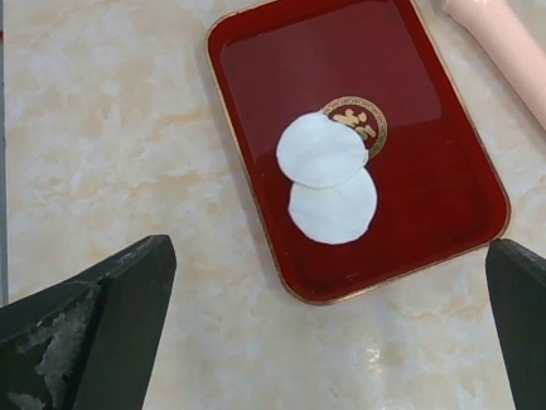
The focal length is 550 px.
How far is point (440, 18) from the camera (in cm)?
44.6
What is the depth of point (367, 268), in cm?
38.4
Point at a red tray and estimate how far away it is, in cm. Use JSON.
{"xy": [438, 133], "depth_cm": 41.3}
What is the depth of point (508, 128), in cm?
41.5
